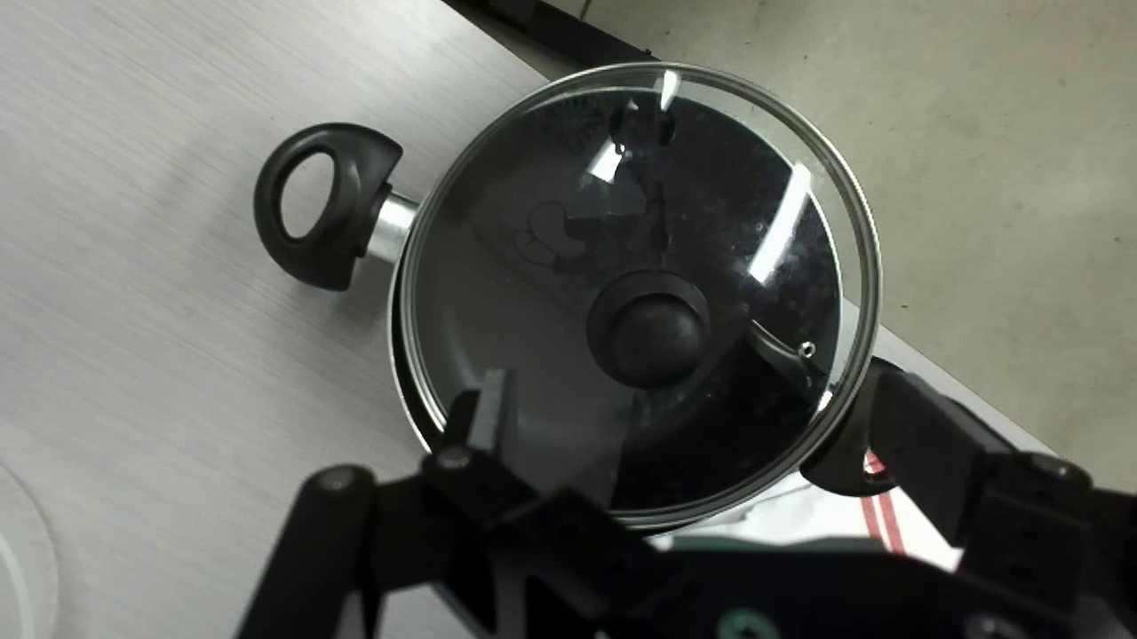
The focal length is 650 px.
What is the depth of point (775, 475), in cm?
36.3
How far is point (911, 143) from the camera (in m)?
1.411
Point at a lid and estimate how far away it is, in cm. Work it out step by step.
Position in the image: (641, 247)
Opposite edges: (453, 166), (844, 407)
Span in pixels = √((844 - 453)² + (407 - 166)²) = 459 px
Real span ≈ 24.3 cm
Distance from the camera = focal length · real span / span in pixels = 650 · 24.3 / 459 = 34.4 cm
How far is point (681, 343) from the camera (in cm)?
28.5
